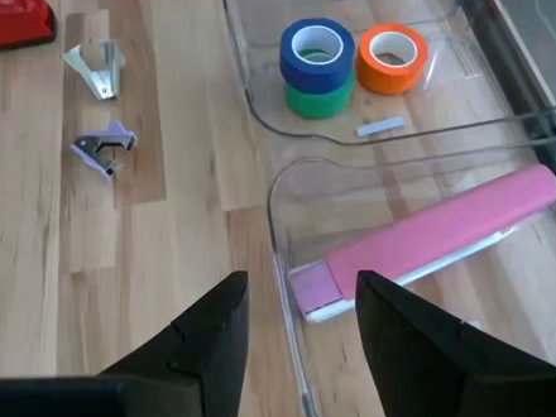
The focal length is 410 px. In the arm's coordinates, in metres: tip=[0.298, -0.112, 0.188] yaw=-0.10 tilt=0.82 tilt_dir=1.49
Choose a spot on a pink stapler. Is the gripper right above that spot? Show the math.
Pink stapler: at (427, 241)
Where the gripper would land: (288, 368)
Gap right in the image ≈ 0.084 m
Gap up in the image ≈ 0.065 m
Image right, in the arm's axes = (cos(yaw), sin(yaw)) = (cos(-0.10), sin(-0.10)) = (0.995, -0.100)
Image up, in the arm's axes = (-sin(yaw), cos(yaw)) = (0.100, 0.995)
Move = gap right × image right + gap up × image up = 0.084 × (0.995, -0.100) + 0.065 × (0.100, 0.995) = (0.090, 0.056) m
New position = tip + move = (0.298, -0.112) + (0.090, 0.056) = (0.388, -0.056) m
Length of the move = √(0.090² + 0.056²) = 0.106 m
Lined up (within 0.02 m)? 0.106 ≥ 0.02, so no
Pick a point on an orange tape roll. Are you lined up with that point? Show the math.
Orange tape roll: at (392, 56)
Where the gripper would land: (288, 368)
Gap right in the image ≈ 0.102 m
Gap up in the image ≈ 0.275 m
Image right, in the arm's axes = (cos(yaw), sin(yaw)) = (cos(-0.10), sin(-0.10)) = (0.995, -0.100)
Image up, in the arm's axes = (-sin(yaw), cos(yaw)) = (0.100, 0.995)
Move = gap right × image right + gap up × image up = 0.102 × (0.995, -0.100) + 0.275 × (0.100, 0.995) = (0.129, 0.263) m
New position = tip + move = (0.298, -0.112) + (0.129, 0.263) = (0.427, 0.151) m
Length of the move = √(0.129² + 0.263²) = 0.293 m
Lined up (within 0.02 m)? 0.293 ≥ 0.02, so no
